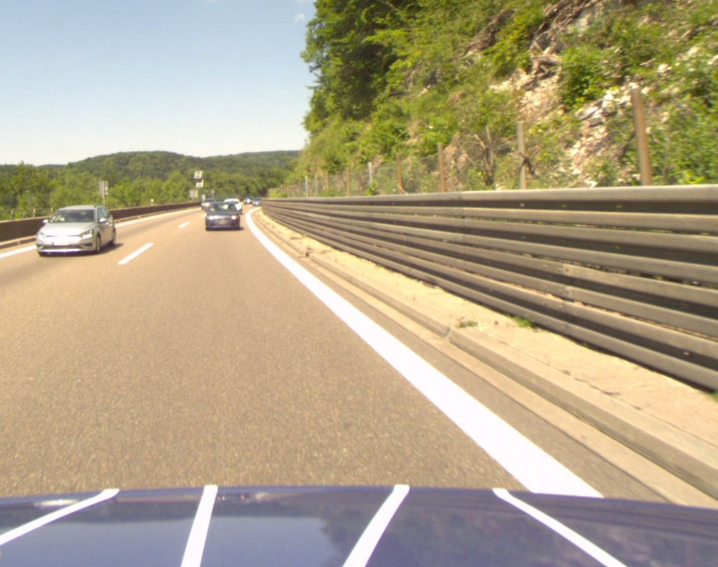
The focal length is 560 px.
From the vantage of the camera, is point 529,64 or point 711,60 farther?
point 529,64

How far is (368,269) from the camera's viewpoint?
38.2 feet

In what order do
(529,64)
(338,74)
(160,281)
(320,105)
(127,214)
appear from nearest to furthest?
(160,281) → (529,64) → (127,214) → (338,74) → (320,105)

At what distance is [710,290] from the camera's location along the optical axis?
14.1 feet

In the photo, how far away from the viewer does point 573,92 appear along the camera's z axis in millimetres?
11477

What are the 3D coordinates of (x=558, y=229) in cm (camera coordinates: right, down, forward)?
(165, -51, 560)

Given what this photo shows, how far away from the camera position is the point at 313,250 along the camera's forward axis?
15.6 metres

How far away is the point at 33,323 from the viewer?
700cm

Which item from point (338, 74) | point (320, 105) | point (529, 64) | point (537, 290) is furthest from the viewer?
point (320, 105)

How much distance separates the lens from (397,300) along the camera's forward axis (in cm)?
863

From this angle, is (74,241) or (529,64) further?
(529,64)

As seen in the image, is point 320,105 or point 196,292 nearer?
point 196,292

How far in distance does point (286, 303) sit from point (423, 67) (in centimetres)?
1825

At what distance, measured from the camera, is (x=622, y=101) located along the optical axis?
9.87 meters

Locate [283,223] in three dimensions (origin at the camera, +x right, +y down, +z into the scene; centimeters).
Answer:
(-396, -296, 2802)

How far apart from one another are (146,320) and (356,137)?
25680 millimetres

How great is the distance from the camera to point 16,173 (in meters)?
43.7

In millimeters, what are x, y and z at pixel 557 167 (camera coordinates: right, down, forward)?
(2675, -1701, 8928)

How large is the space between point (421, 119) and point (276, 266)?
968 cm

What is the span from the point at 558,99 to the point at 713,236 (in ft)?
29.4

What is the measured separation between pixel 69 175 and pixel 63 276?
36.4 m

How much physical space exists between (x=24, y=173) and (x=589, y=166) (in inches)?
1848

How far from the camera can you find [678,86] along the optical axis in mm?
8525
